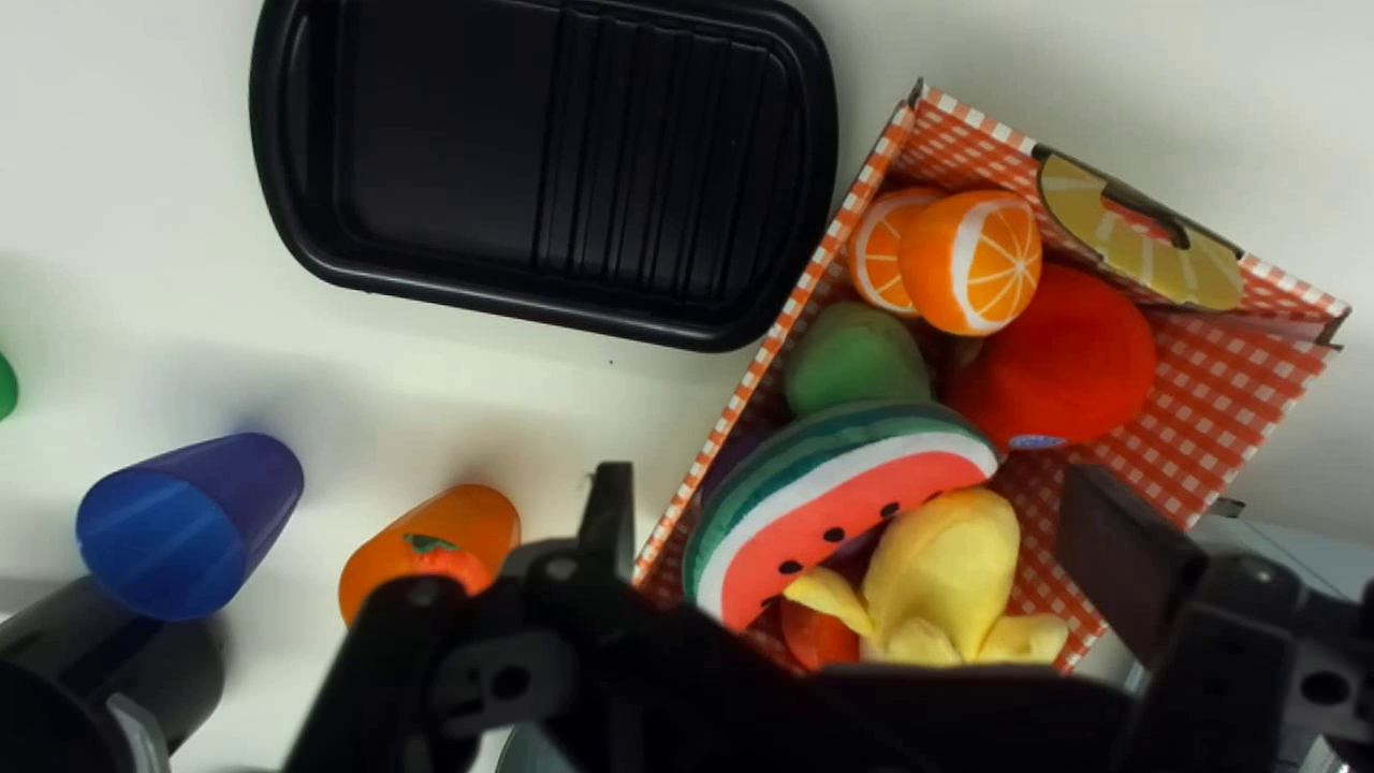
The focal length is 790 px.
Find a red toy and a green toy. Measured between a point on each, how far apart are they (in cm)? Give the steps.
Red toy: pixel (1068, 360), depth ≈ 30.4 cm
Green toy: pixel (859, 360), depth ≈ 32.8 cm
Gap in the image plane ≈ 7.6 cm
Depth gap = 32.8 − 30.4 = 2.4 cm
Straight-line distance = √(gap in the image plane² + depth gap²) = √(7.6² + 2.4²) = 8.0 cm
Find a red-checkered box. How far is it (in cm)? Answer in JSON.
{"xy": [1234, 388], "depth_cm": 30.4}
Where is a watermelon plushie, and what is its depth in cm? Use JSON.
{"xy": [832, 509], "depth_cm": 29.6}
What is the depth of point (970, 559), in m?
0.309
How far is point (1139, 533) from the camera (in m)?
0.129
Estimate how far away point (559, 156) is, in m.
0.373
